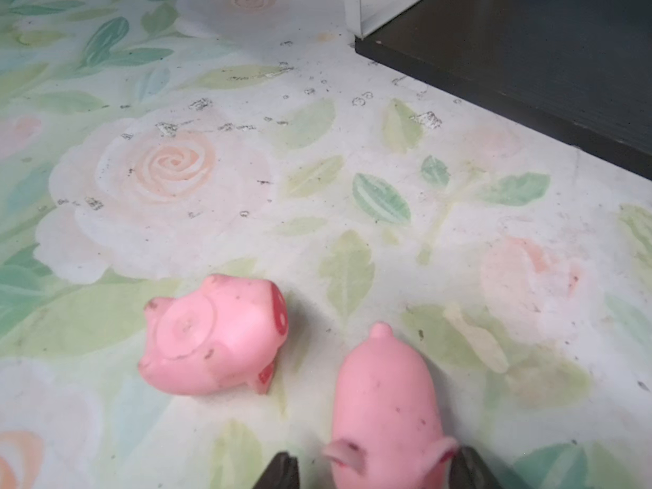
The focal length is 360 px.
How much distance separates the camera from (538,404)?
10.8 centimetres

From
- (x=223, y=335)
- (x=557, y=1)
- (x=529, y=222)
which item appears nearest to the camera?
(x=223, y=335)

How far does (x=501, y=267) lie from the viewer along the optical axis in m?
0.139

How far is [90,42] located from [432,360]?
0.297 m

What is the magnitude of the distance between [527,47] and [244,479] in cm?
25.8

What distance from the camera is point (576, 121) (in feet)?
0.562

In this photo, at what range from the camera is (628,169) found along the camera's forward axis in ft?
0.532

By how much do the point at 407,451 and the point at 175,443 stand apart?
7.4cm

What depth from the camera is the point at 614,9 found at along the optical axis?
0.771ft

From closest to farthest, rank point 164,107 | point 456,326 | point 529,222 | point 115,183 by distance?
point 456,326
point 529,222
point 115,183
point 164,107

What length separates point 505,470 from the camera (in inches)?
3.90

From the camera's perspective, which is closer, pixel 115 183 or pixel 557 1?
pixel 115 183

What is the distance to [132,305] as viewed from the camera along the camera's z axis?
0.472ft

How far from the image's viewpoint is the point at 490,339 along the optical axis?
0.400ft

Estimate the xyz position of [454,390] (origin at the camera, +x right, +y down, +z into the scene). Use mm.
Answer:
(43, 46, 114)

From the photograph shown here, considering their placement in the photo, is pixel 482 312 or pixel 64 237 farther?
pixel 64 237

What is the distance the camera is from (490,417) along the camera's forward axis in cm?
10.8

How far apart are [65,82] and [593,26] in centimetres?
33.8

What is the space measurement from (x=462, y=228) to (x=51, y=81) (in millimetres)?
259

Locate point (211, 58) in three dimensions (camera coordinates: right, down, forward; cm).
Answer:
(-7.3, -11.2, 24.7)

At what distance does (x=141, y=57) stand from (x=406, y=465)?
27.2 cm

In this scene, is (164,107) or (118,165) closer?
(118,165)

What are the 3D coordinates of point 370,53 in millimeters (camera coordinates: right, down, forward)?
(30, -114, 232)
